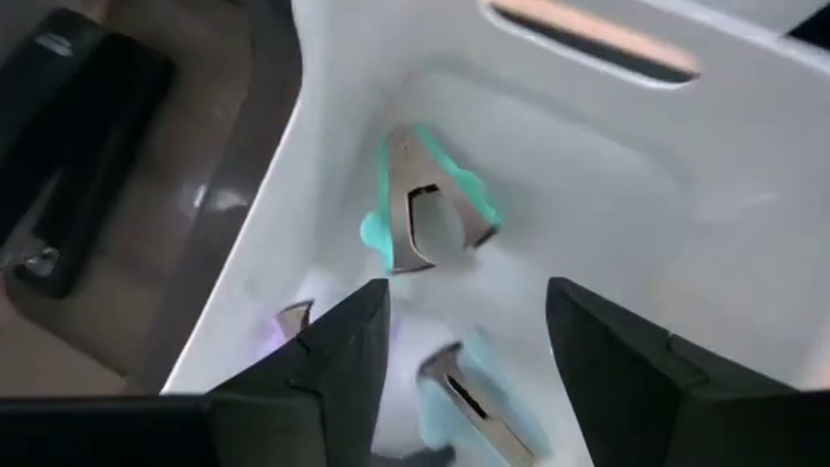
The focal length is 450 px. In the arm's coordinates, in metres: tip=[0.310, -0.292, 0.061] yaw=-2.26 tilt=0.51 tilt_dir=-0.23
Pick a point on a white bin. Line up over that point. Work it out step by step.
White bin: at (677, 189)
Spot straight below the gripper: (498, 283)
Offset right in the picture ~ 0.064 m
Offset up in the picture ~ 0.033 m
Picture right, in the arm's axes = (cos(yaw), sin(yaw)) = (cos(-2.26), sin(-2.26)) = (-0.636, -0.772)
Picture up, in the arm's axes = (-sin(yaw), cos(yaw)) = (0.772, -0.636)
Move = offset right * picture right + offset up * picture up = 0.064 * (-0.636, -0.772) + 0.033 * (0.772, -0.636) = (-0.015, -0.070) m
Target = tip + move = (0.310, -0.292) + (-0.015, -0.070) = (0.295, -0.362) m
Distance to move = sqrt((-0.015)**2 + (-0.070)**2) = 0.072 m
Already lined up (within 0.02 m)? 0.072 >= 0.02, so no
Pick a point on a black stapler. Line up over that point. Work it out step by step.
Black stapler: at (72, 94)
Spot straight below the gripper: (498, 283)
Offset right in the picture ~ -0.156 m
Offset up in the picture ~ 0.070 m
Picture right, in the arm's axes = (cos(yaw), sin(yaw)) = (cos(-2.26), sin(-2.26)) = (-0.636, -0.772)
Picture up, in the arm's axes = (-sin(yaw), cos(yaw)) = (0.772, -0.636)
Move = offset right * picture right + offset up * picture up = -0.156 * (-0.636, -0.772) + 0.070 * (0.772, -0.636) = (0.153, 0.076) m
Target = tip + move = (0.310, -0.292) + (0.153, 0.076) = (0.463, -0.216) m
Distance to move = sqrt(0.153**2 + 0.076**2) = 0.171 m
Already lined up (within 0.02 m)? 0.171 >= 0.02, so no
